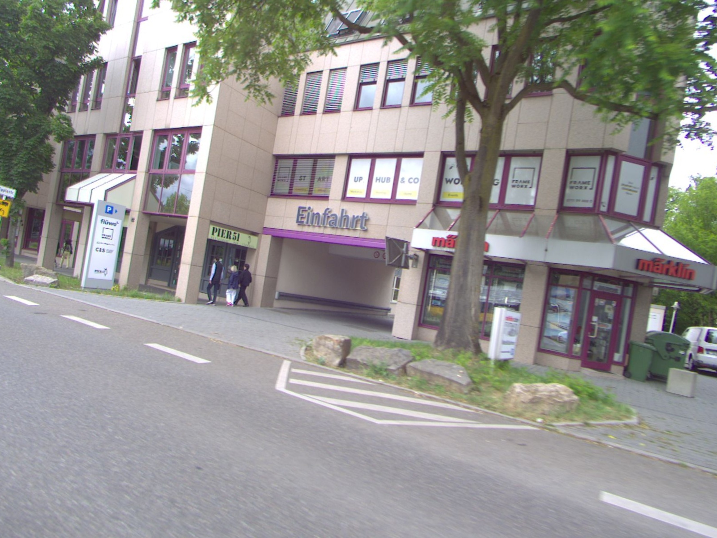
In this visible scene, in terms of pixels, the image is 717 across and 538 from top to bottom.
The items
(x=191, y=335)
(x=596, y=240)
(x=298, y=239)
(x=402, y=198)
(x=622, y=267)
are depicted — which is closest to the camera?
(x=191, y=335)

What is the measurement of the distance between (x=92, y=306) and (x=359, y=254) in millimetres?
12337

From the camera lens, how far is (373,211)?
52.5 ft

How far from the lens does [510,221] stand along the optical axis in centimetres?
1348

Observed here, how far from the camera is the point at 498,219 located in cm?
1368

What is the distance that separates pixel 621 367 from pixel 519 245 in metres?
4.71

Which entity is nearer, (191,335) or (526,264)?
(191,335)

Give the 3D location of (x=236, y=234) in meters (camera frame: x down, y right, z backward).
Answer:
(-1.33, -4.86, -17.42)

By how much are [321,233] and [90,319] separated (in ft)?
30.5

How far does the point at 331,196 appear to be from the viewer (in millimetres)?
16960

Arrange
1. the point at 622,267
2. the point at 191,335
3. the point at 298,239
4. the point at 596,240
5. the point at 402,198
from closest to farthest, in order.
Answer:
the point at 191,335, the point at 622,267, the point at 596,240, the point at 402,198, the point at 298,239

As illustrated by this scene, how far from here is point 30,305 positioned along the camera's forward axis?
983 centimetres

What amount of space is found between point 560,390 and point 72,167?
76.6 feet

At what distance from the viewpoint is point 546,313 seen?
520 inches

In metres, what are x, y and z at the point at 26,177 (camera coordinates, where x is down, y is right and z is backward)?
(-3.65, -13.81, -17.97)

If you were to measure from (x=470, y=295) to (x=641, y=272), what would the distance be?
16.6ft

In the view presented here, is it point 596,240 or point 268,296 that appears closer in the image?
point 596,240

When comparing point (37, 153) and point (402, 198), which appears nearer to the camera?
point (402, 198)

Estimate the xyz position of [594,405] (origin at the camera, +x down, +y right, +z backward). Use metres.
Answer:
(2.04, 3.65, -6.94)

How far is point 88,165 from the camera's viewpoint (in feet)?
75.1

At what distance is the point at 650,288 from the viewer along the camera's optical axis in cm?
1359

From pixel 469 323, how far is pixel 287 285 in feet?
39.2

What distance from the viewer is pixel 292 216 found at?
1792 cm
